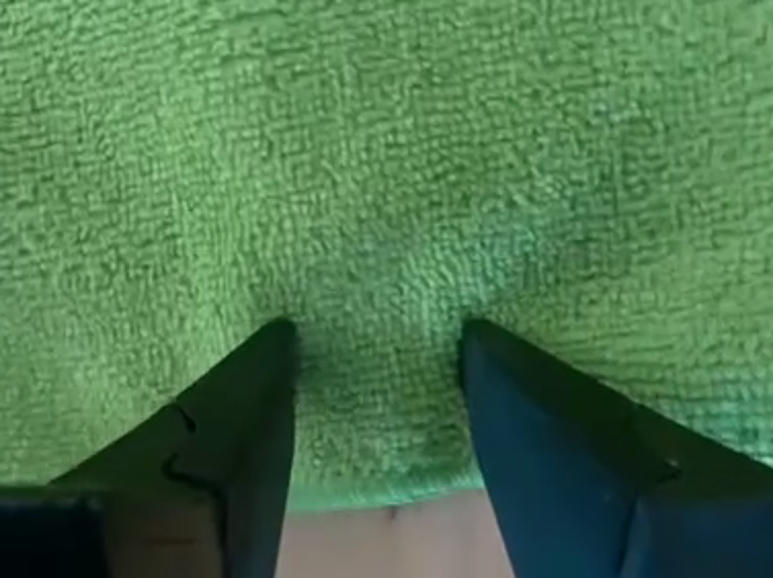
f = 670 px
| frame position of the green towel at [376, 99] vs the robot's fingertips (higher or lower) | higher |
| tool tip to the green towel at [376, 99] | 4.1 cm |
